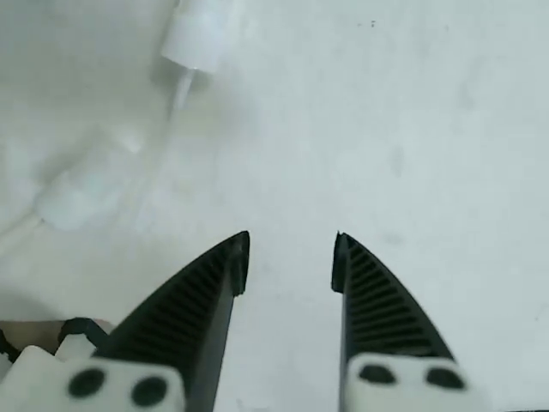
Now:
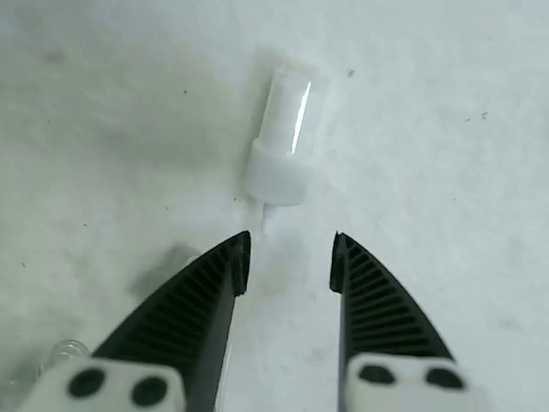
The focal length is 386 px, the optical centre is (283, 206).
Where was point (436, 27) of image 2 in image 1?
out of view
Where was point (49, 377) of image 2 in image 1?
on the gripper
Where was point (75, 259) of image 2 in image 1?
out of view
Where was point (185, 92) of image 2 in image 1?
out of view
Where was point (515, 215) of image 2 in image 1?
[398, 135]
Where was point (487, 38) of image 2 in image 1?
out of view
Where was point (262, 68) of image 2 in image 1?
out of view
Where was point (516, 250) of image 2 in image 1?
[399, 168]
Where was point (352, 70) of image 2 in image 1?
out of view
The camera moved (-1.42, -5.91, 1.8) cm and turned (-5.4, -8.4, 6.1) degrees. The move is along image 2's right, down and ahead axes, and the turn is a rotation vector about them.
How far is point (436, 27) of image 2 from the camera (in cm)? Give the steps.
Same point in image 1: out of view, so can't triangulate
Depth ≈ 12.2 cm
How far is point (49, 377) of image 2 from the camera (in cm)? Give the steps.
Same point in image 1: it moves with the camera, so can't triangulate
Depth ≈ 7.3 cm
